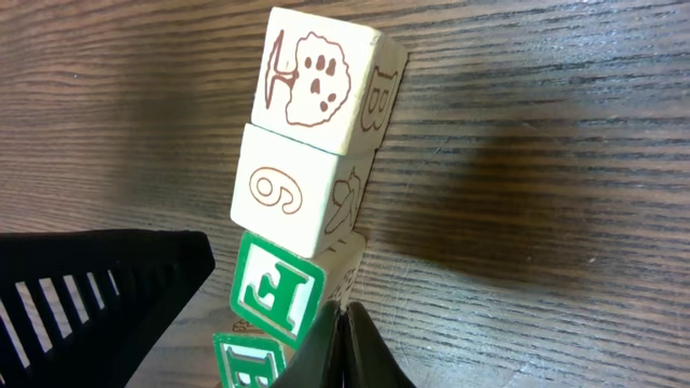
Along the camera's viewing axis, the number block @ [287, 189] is 9.4 cm out.
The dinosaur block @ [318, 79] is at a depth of 8.5 cm.
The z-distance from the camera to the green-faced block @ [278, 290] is 10.2 cm.
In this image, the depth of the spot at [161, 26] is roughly 14.3 cm.
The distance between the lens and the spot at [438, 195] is 10.7 cm.
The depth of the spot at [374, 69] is 8.4 cm.
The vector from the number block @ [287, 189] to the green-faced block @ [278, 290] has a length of 3.1 cm.
